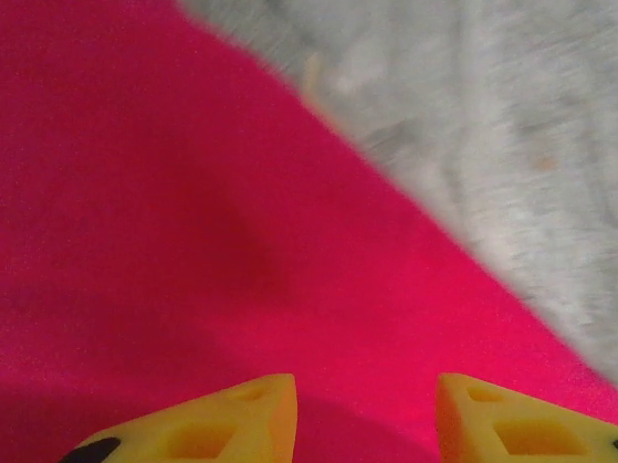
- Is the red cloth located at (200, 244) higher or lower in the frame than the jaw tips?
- Higher
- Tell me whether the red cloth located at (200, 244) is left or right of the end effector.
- Left
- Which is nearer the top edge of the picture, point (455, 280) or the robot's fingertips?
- Point (455, 280)
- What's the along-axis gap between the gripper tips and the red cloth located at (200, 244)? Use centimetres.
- 2.7 centimetres
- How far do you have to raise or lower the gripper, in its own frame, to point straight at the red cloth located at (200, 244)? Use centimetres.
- Up by 2.3 centimetres
